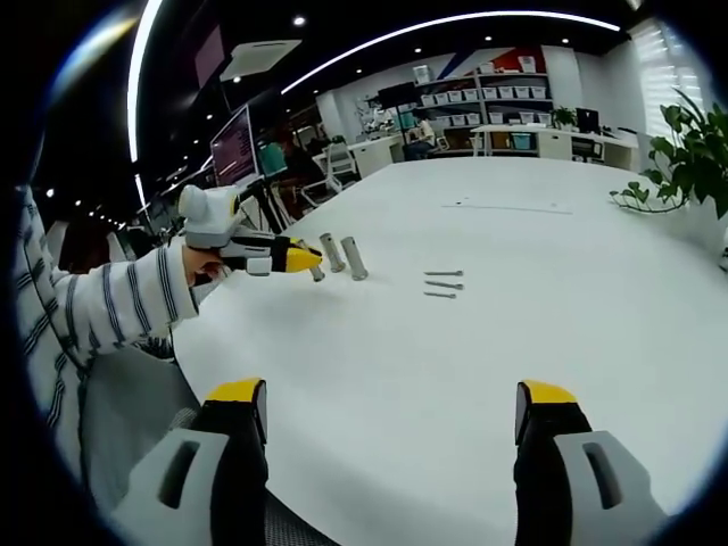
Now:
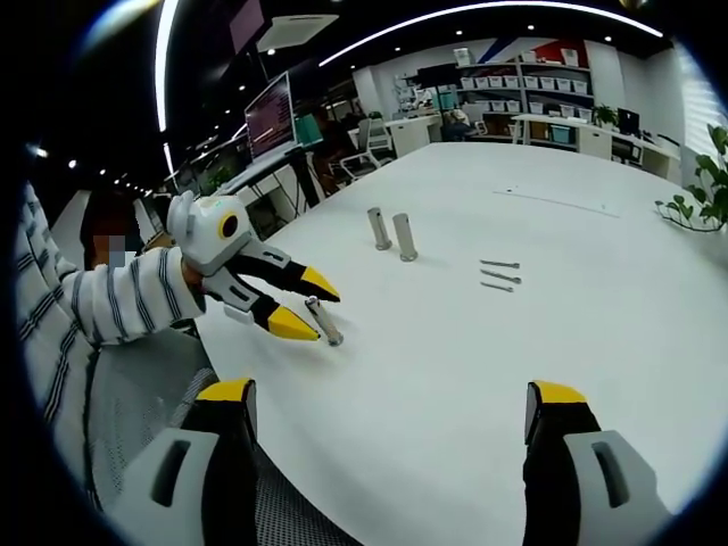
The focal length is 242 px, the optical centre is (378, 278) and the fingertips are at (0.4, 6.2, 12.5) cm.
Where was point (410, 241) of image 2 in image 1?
[359, 262]
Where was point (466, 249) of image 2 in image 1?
[413, 264]
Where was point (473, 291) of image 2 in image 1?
[417, 302]
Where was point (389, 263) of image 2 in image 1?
[343, 284]
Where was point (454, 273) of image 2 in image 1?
[400, 287]
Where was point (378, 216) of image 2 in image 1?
[329, 241]
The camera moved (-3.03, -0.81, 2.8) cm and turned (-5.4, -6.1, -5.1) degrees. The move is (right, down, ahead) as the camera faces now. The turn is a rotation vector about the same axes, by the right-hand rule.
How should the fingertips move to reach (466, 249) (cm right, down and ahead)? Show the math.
Same point in image 1: (413, 264)
Lens distortion: too large to triangulate
Depth ~ 32.3 cm
Right of the camera ~ 12.4 cm
Down from the camera ~ -4.0 cm
Offset = (right, down, depth) - fingertips = (12.4, -4.0, 32.3) - (0.4, 6.2, 12.5) = (12.0, -10.2, 19.8) cm
Between the fingers? no
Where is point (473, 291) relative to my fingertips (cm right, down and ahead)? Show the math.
Same point in image 1: (417, 302)
Lens distortion: too large to triangulate
Depth ~ 26.1 cm
Right of the camera ~ 10.8 cm
Down from the camera ~ 1.5 cm
Offset = (right, down, depth) - fingertips = (10.8, 1.5, 26.1) - (0.4, 6.2, 12.5) = (10.4, -4.7, 13.6) cm
Between the fingers? no
